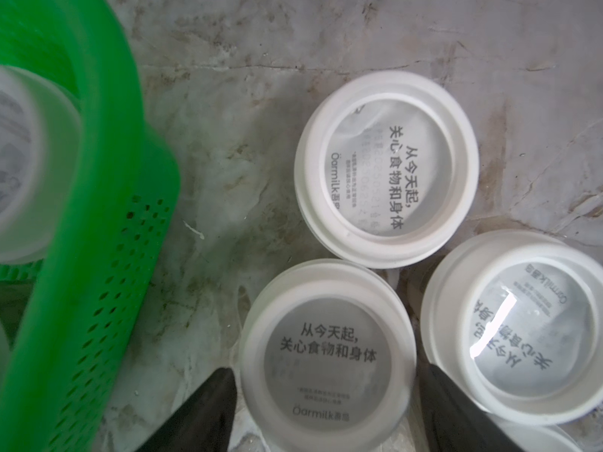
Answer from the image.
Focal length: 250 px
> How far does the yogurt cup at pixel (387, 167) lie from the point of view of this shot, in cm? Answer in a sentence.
The range from the camera to the yogurt cup at pixel (387, 167) is 10.2 cm.
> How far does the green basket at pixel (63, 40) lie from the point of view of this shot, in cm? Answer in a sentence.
The range from the camera to the green basket at pixel (63, 40) is 7.4 cm.
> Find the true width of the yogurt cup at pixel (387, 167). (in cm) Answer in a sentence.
The span of the yogurt cup at pixel (387, 167) from edge to edge is 6.7 cm.
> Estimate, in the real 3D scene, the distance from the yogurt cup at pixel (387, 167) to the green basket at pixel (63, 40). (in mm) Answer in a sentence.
The green basket at pixel (63, 40) lies at a distance from the yogurt cup at pixel (387, 167) of about 108 mm.
